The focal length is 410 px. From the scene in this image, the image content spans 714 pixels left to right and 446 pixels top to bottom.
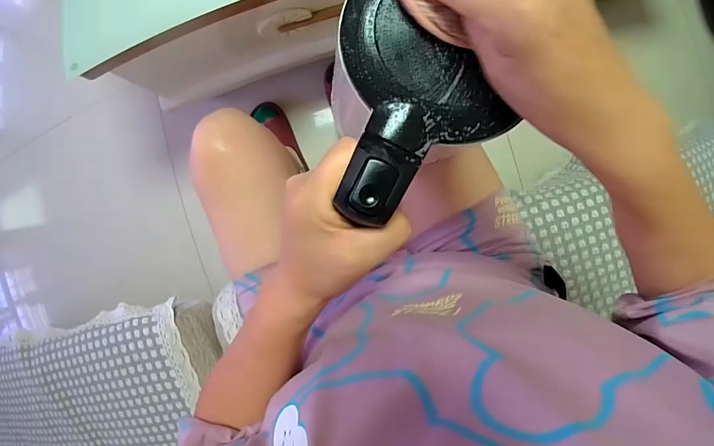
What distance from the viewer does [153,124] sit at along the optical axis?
37.90 inches

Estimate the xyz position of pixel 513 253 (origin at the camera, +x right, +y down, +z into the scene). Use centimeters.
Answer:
(19.2, 4.0, 47.6)

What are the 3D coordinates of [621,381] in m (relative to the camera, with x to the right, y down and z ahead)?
(0.151, 0.099, 0.191)

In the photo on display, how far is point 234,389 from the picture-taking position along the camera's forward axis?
0.315 metres

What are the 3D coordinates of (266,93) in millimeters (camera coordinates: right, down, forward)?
(-205, -279, 849)

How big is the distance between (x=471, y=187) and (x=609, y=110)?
0.298 metres

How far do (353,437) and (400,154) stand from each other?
0.160m

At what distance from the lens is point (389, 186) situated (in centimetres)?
22.4

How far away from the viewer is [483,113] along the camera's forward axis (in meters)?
0.219

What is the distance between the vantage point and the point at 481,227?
0.469 meters

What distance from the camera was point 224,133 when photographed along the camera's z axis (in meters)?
0.436

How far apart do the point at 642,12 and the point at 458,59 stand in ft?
3.184

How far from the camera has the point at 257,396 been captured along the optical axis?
1.009 feet

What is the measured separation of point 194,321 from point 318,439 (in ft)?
1.455

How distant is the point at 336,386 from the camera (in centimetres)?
24.8

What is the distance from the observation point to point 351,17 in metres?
0.211
